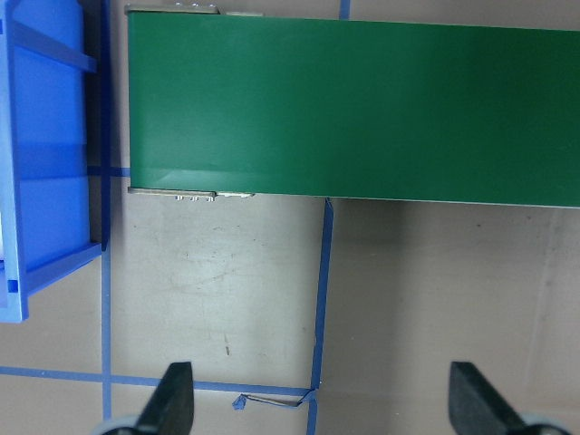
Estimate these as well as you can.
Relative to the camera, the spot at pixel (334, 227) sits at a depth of 45.4 cm.
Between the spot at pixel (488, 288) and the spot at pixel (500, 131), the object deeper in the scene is the spot at pixel (488, 288).
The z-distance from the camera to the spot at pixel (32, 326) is 47.7 cm.
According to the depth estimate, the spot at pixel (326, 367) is 47.9 cm from the camera.
